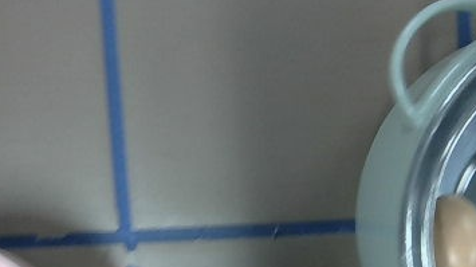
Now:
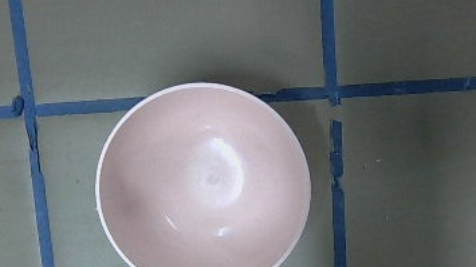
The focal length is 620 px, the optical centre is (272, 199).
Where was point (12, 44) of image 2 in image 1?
out of view
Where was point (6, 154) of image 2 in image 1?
out of view
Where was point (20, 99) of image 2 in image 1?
out of view
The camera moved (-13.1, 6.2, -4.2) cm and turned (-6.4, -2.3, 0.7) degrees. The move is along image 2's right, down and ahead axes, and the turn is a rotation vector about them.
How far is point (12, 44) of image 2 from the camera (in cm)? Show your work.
Same point in image 1: out of view, so can't triangulate
Depth by eye ≈ 47.7 cm
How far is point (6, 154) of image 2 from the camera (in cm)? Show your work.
Same point in image 1: out of view, so can't triangulate
Depth by eye ≈ 49.1 cm
